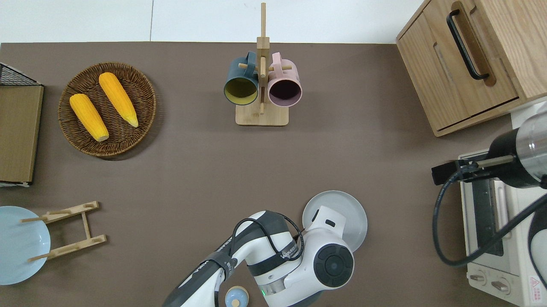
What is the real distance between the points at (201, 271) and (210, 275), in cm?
1.4
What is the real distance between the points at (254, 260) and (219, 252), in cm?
7.2
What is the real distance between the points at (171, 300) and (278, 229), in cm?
20.3
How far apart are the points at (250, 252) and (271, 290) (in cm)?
7.5
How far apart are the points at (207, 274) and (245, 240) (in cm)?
8.6
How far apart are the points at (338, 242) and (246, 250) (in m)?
0.155
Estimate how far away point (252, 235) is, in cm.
50.8
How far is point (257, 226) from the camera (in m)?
0.516
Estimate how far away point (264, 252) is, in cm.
51.1
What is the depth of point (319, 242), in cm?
50.5
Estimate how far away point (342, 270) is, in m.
0.483
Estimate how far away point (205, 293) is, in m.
0.420
